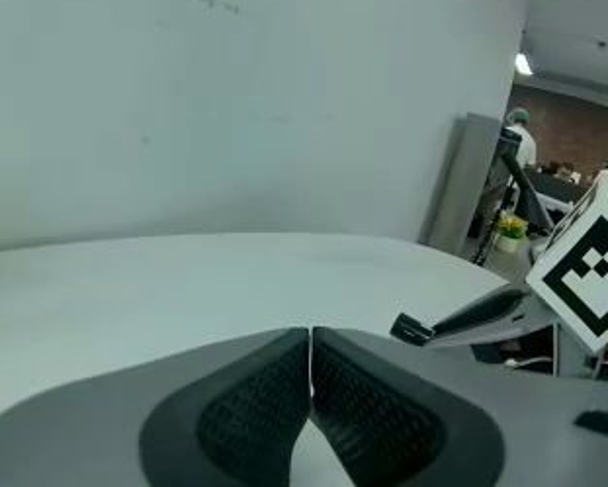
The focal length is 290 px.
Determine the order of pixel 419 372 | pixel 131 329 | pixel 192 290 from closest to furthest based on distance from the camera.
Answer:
pixel 419 372 → pixel 131 329 → pixel 192 290

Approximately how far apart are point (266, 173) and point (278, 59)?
0.623 feet

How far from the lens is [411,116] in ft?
2.423

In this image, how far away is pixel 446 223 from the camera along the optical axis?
117.2cm

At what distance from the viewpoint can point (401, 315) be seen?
271mm

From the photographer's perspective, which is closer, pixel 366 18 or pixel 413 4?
pixel 366 18

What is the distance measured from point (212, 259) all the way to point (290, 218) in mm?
244

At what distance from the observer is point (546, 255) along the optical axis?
0.497 ft

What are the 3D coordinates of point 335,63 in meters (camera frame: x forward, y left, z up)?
(0.476, -0.058, 0.329)

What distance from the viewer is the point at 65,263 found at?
29.1cm

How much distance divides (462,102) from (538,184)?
7.926 feet

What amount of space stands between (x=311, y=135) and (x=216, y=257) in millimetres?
292

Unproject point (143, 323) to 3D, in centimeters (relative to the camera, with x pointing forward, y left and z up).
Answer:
(25.8, 14.7, -7.8)

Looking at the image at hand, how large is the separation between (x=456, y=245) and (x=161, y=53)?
4.051 feet

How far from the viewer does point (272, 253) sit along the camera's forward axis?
414 millimetres

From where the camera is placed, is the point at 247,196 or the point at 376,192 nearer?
the point at 247,196

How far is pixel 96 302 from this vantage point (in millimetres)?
261

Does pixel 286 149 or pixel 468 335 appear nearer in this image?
pixel 468 335

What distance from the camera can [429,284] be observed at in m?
0.416

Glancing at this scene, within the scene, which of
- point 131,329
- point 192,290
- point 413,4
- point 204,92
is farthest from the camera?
point 413,4

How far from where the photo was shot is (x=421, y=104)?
75.0 centimetres

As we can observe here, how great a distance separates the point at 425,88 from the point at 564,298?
2.573 feet

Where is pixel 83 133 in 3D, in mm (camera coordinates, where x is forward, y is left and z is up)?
(279, 257, 116)
